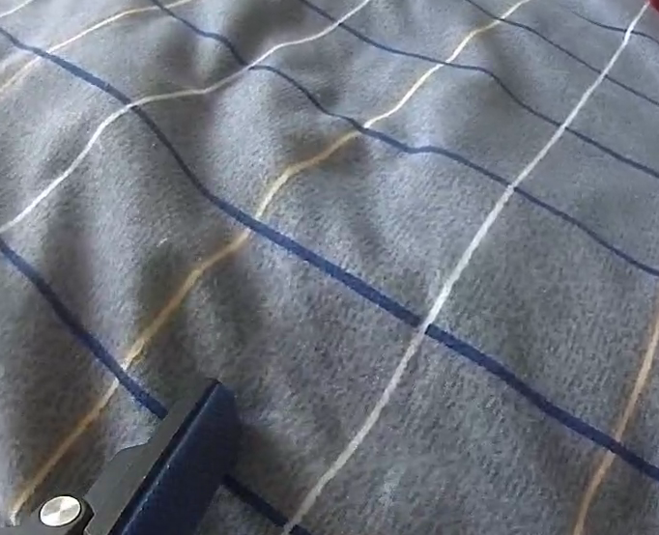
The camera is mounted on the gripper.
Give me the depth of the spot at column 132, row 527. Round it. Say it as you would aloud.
eight centimetres
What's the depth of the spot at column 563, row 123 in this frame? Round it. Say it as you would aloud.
nineteen centimetres
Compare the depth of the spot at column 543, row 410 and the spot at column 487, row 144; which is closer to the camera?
the spot at column 543, row 410
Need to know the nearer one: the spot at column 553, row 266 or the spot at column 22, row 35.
the spot at column 553, row 266
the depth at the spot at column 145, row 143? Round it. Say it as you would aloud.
fifteen centimetres
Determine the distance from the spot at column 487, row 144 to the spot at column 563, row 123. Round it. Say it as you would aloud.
four centimetres
